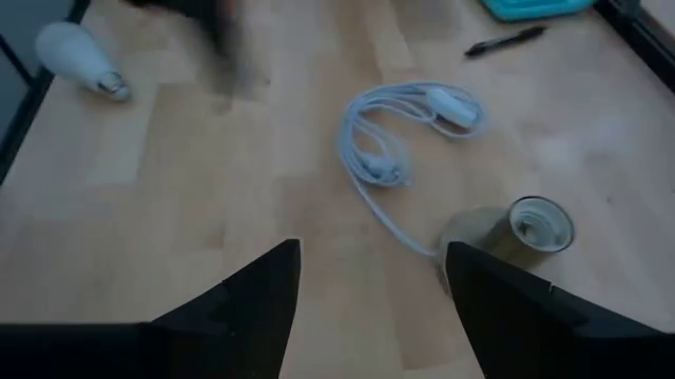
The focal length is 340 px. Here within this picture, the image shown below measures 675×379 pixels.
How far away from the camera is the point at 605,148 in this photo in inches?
13.81

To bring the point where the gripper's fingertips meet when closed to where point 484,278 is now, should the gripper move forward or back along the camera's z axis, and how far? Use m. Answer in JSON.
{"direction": "back", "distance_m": 0.029}

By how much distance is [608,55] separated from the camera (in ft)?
1.422

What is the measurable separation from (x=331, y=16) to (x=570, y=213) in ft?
1.236

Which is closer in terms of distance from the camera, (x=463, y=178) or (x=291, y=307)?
(x=291, y=307)

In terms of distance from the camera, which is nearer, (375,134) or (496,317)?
(496,317)

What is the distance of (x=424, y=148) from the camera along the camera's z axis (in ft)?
1.138

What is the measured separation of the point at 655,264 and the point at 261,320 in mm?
351

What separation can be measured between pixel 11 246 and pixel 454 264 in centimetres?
35.9

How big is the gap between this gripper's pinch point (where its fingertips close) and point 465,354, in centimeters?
18.4

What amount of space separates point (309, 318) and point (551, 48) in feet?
1.462

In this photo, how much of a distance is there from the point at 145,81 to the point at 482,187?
1.268ft

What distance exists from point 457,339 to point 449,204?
11.6 centimetres

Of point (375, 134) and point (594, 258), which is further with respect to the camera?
point (375, 134)

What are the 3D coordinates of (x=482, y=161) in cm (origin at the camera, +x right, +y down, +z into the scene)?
(14.2, -2.9, 34.0)

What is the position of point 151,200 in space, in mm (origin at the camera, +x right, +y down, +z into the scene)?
(-171, 9, 308)

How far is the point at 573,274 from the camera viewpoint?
0.276 meters

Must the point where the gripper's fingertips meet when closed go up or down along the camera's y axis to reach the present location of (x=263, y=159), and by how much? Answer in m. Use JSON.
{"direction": "up", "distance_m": 0.049}

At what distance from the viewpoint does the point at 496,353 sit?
0.251 feet

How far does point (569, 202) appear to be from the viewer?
31.5 cm

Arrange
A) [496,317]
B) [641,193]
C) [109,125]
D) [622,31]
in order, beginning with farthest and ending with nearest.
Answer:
[622,31] > [109,125] > [641,193] > [496,317]

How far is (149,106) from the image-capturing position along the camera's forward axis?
37.1 centimetres

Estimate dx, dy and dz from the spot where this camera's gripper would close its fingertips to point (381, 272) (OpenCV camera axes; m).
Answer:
(0.023, 0.047, 0.167)

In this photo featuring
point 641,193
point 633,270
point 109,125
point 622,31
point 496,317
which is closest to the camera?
point 496,317

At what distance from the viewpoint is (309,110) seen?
0.373 meters

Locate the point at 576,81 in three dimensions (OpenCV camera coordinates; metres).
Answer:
(0.283, -0.131, 0.406)

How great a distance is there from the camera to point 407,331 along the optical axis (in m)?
0.251
